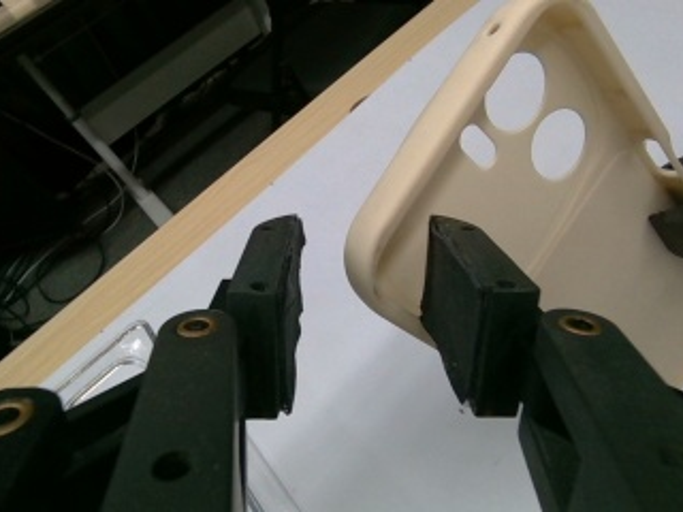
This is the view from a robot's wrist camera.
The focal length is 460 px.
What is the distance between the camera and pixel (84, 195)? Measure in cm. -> 180.9 centimeters or so.
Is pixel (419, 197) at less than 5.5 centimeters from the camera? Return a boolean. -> False
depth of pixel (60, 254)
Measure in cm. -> Looks like 162.1 centimeters.
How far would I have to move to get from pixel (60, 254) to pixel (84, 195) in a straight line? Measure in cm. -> Best guess: 30.3 centimeters.
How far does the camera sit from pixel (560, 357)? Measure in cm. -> That's 6.5 centimeters.
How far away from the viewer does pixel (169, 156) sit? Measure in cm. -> It's roughly 182.1 centimeters from the lens.
